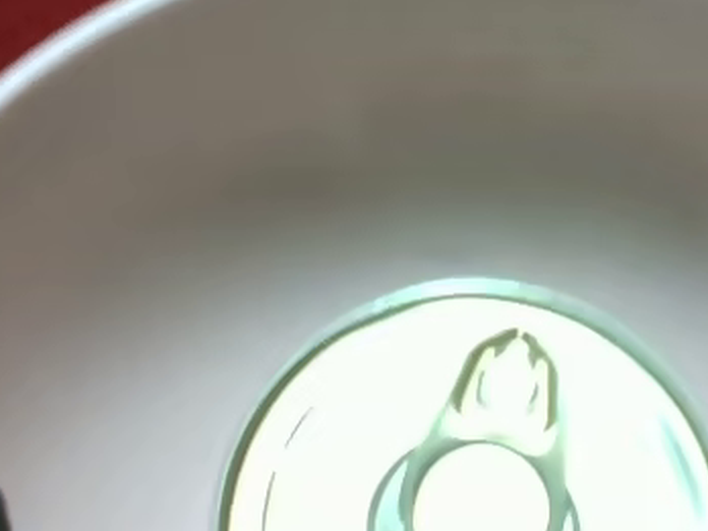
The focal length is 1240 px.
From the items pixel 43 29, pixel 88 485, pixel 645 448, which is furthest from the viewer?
pixel 43 29

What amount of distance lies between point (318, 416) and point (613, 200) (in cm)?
5.5

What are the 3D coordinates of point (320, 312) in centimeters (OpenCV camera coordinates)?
(-0.5, 0.7, 19.7)

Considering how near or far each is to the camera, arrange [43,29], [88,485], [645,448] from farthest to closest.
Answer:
1. [43,29]
2. [88,485]
3. [645,448]

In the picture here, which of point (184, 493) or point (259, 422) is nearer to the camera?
point (259, 422)

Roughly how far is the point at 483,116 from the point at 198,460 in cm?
6.9

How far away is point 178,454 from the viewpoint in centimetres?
19.4

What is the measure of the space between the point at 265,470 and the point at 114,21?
2.46 inches

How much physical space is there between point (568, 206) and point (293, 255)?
0.142 ft

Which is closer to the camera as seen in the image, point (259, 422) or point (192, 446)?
point (259, 422)

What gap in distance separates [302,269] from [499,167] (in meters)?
0.035

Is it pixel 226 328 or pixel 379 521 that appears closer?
pixel 379 521

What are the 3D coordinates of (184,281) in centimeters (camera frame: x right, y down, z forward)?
(-2.5, 0.2, 18.8)

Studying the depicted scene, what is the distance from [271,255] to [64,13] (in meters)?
0.078

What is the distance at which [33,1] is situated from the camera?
242mm

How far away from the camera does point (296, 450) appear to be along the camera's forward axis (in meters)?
0.172

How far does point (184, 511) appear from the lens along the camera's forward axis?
0.194 metres

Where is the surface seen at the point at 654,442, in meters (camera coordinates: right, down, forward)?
(0.040, 0.024, 0.164)

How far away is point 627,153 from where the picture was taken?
178 mm

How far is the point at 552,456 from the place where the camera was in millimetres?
165

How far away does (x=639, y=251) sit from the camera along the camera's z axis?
18.5cm

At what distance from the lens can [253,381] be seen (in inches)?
7.79

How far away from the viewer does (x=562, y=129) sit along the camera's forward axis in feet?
0.590
